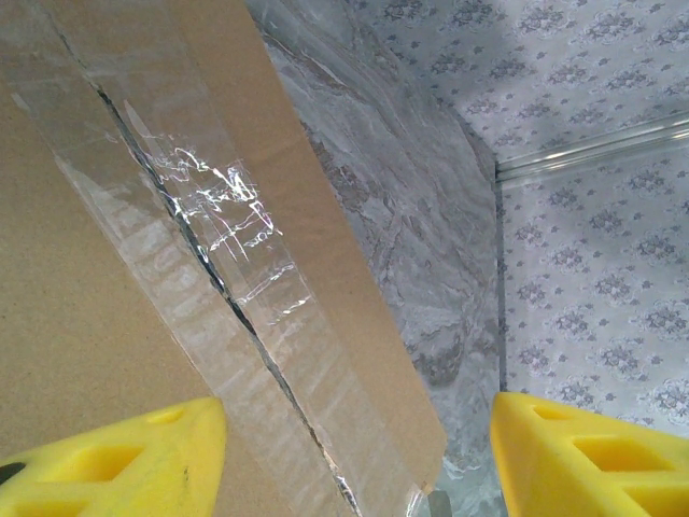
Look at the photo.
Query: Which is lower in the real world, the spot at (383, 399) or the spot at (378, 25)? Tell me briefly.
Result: Of the spot at (383, 399) and the spot at (378, 25), the spot at (378, 25) is lower.
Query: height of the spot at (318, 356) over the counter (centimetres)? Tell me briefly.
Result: Relative to the counter, the height of the spot at (318, 356) is 16.7 cm.
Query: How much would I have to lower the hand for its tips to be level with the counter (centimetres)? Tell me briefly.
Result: To bring its tips level with the counter, the hand must descend 21.3 cm.
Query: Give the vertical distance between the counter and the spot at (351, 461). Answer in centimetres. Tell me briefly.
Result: The spot at (351, 461) is 16.7 cm above the counter.
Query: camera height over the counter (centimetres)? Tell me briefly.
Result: The lens's height over the counter is 27.6 cm.
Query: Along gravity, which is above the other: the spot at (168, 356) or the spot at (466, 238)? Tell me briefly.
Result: The one that's higher is the spot at (168, 356).
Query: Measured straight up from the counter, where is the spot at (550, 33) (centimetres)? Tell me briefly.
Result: Relative to the counter, the height of the spot at (550, 33) is 16.6 cm.
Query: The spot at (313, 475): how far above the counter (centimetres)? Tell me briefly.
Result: Relative to the counter, the height of the spot at (313, 475) is 16.7 cm.
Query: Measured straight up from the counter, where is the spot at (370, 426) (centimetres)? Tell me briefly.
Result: The spot at (370, 426) is 16.7 cm above the counter.
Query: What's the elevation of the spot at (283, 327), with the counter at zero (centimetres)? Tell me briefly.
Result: Measured up from the counter, the spot at (283, 327) is at 16.7 cm.
